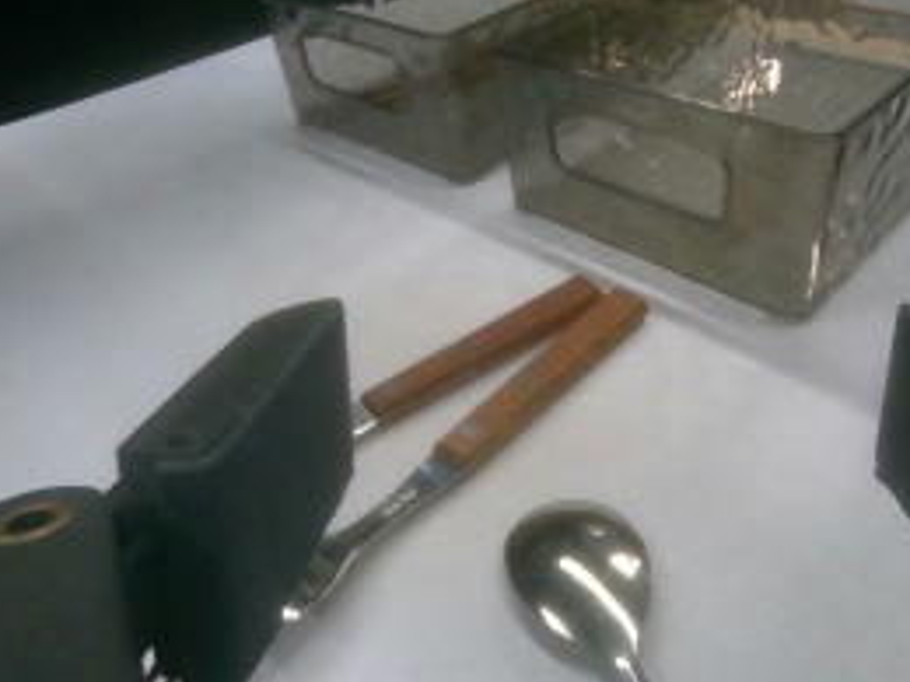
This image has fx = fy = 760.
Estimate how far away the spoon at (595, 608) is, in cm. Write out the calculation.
True size ≈ 2.9 cm
Opposite edges: (532, 612), (644, 606)
Size in pixels = √((644 − 532)² + (612 − 606)²) = 112 px
Depth = focal length × true size / size in pixels = 760 × 2.9 / 112 = 19.7 cm
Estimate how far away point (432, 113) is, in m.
0.365
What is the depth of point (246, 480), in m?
0.068
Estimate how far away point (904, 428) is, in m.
0.093
